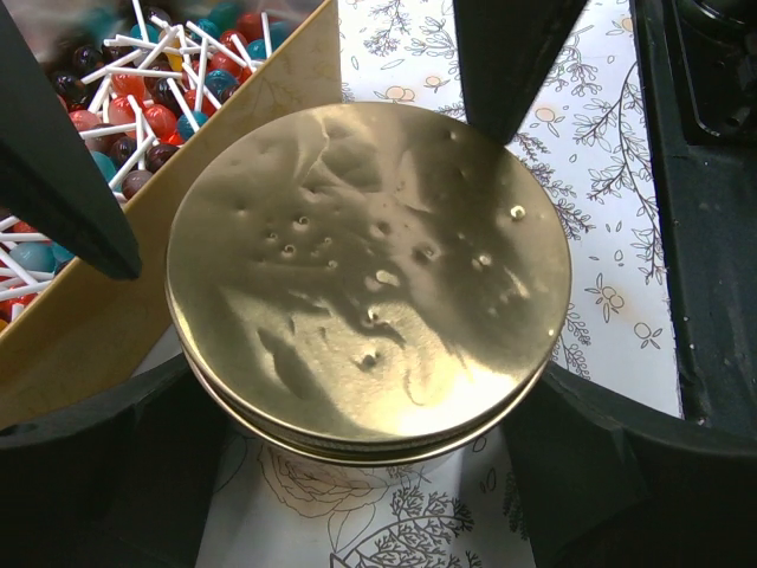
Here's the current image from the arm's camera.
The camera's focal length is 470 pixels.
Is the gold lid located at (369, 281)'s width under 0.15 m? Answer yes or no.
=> yes
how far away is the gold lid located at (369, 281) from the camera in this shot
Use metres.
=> Depth: 0.089 m.
